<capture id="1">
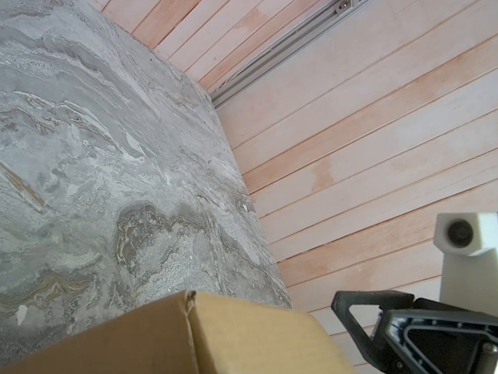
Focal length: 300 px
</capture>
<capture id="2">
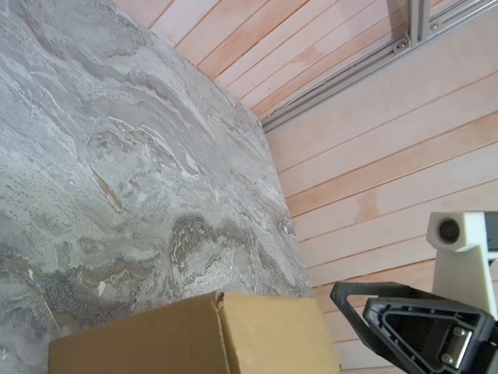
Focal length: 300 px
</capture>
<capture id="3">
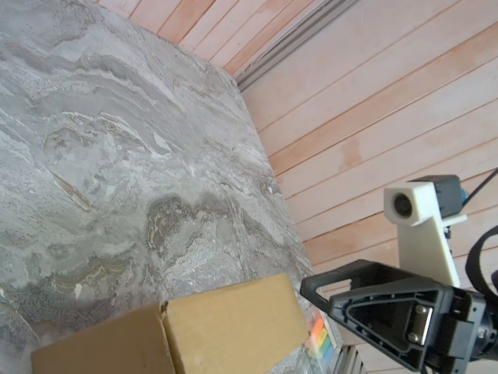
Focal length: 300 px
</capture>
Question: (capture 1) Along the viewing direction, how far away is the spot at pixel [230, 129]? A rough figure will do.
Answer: 83 centimetres

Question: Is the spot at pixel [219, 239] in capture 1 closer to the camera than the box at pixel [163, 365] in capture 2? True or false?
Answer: false

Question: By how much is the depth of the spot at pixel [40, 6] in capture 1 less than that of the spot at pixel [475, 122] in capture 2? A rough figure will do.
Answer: 42 centimetres

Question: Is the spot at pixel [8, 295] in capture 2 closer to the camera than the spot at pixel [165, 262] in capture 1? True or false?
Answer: true

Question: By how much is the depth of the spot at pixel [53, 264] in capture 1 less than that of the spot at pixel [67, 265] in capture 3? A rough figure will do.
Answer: 3 centimetres

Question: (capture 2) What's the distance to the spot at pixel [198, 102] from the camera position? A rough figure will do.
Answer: 55 centimetres

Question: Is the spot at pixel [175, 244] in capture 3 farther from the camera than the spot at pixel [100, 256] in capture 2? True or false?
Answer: true

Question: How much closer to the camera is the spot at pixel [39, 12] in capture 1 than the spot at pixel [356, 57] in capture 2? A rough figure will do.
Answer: 50 centimetres

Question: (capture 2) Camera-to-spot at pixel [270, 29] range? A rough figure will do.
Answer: 61 centimetres

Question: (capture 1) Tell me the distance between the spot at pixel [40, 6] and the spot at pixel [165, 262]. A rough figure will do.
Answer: 31 centimetres

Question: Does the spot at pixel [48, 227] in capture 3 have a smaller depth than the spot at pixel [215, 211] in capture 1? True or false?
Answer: true

